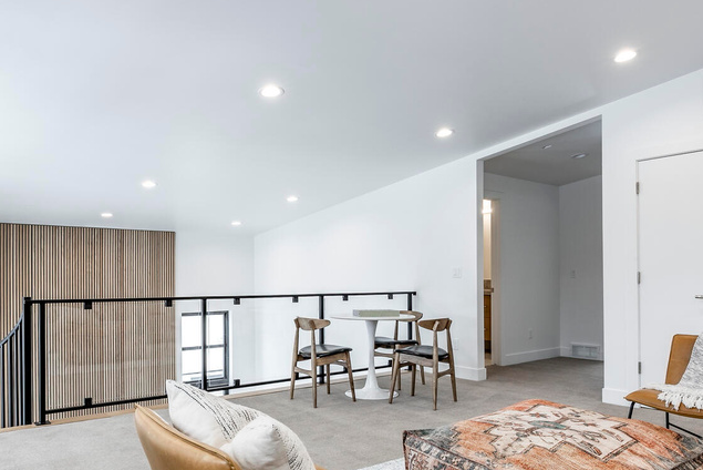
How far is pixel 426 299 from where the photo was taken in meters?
6.37

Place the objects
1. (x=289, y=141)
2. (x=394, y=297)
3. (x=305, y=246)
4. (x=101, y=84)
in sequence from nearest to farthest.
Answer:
(x=101, y=84), (x=289, y=141), (x=394, y=297), (x=305, y=246)

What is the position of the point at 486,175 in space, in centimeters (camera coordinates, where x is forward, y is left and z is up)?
(723, -177, 76)

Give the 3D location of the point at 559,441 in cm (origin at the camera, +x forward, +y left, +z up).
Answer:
(196, -77, -77)

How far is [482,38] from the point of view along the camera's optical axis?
3400mm

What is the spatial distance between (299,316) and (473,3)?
3338 mm

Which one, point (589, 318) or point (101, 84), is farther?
point (589, 318)

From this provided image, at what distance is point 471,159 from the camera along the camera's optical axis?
19.6ft

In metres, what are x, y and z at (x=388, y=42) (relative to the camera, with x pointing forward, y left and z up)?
(3.37, -0.21, 1.17)

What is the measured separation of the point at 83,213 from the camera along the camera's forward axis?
7.65 metres

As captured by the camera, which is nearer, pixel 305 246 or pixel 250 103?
pixel 250 103

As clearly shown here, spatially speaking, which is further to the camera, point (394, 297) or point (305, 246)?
point (305, 246)

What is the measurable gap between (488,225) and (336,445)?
4945mm

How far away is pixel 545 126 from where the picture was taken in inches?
206

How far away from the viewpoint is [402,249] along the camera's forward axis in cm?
679

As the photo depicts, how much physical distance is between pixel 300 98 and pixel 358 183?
9.33ft

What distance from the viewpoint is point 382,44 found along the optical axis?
11.1 feet

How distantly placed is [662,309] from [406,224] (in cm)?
311

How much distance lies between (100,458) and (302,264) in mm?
5915

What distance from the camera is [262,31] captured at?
3.12 metres

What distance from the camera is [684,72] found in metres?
4.22

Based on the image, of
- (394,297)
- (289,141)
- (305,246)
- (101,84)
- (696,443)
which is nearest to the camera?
(696,443)

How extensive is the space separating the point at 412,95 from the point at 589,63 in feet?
4.04
